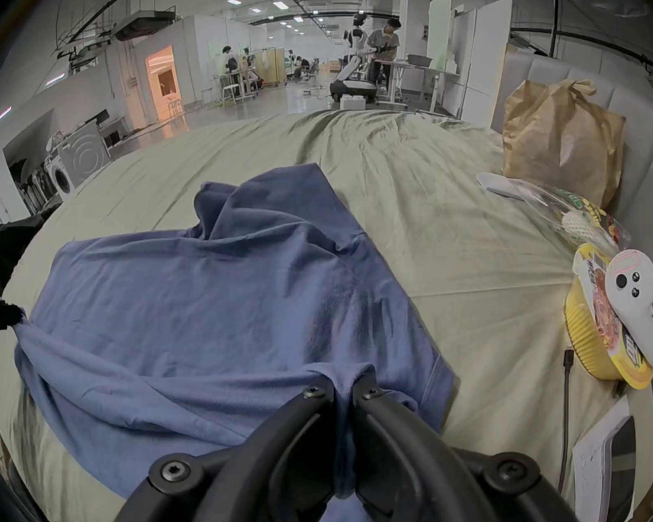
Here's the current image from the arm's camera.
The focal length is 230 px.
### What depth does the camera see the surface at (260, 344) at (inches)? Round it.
Estimated at 7 in.

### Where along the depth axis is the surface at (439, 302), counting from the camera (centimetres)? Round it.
19 cm, roughly.

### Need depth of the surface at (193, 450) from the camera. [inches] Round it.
The depth is 4 in.

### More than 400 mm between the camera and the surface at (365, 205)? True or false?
False

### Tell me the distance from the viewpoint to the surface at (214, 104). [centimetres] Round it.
It's roughly 437 cm from the lens.

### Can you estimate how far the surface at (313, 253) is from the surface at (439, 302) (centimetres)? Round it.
Roughly 12 cm in a straight line.

